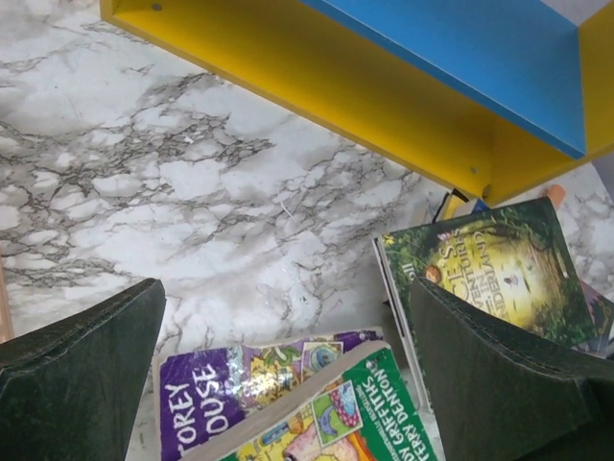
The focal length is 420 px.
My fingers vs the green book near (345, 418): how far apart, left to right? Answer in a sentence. The left/right gap between the gripper fingers and the green book near (345, 418) measures 3.8 centimetres to the right.
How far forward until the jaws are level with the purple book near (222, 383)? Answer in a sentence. Moving straight along its axis, the tool tip reaches the level of the purple book near (222, 383) after 3.5 centimetres.
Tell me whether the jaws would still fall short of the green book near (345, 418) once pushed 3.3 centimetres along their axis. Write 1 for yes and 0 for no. 0
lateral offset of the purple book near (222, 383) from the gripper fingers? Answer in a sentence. Compared with the fingertips, the purple book near (222, 383) sits off to the side by 5.6 centimetres to the left.
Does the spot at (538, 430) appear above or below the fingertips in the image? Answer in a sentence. In the image, the spot at (538, 430) is below the fingertips.
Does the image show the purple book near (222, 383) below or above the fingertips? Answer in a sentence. The purple book near (222, 383) appears below the fingertips in the image.
